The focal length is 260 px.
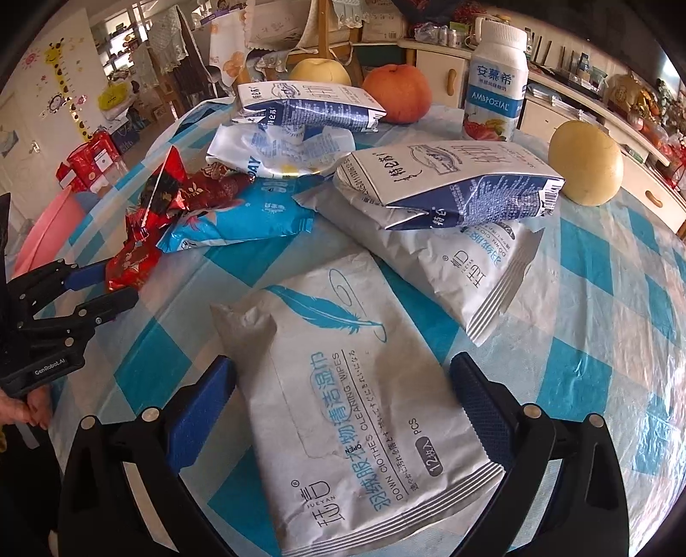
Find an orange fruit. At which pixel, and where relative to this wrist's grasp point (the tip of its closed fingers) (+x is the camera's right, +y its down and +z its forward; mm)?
(399, 91), offset (53, -227, 78)

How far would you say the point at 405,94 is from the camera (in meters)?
0.209

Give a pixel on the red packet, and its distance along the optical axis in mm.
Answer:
(128, 262), 152 mm

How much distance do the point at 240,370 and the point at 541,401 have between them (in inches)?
5.76

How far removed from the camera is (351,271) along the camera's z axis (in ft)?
0.433

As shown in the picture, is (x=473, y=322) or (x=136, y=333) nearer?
(x=473, y=322)

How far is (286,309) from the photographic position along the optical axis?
0.112 m

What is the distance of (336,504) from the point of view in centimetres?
7.0

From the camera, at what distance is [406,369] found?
10.5cm

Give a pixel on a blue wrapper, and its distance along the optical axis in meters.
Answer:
(240, 218), 0.152 meters

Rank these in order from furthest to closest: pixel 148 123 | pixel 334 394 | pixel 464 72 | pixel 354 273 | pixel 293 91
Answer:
pixel 148 123 → pixel 464 72 → pixel 293 91 → pixel 354 273 → pixel 334 394

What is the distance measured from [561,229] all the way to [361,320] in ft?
0.573

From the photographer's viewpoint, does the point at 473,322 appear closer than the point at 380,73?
Yes

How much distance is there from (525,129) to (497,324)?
1.270 m

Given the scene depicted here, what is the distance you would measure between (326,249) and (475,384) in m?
0.112

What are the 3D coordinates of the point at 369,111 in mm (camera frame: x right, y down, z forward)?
(22, -154, 199)

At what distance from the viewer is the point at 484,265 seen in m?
0.124

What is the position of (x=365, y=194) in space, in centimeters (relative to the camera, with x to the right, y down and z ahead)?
(1.0, -4.2, 12.1)

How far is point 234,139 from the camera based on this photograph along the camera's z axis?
128mm

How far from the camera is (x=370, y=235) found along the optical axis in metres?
0.139

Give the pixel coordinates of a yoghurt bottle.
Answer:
[495,76]
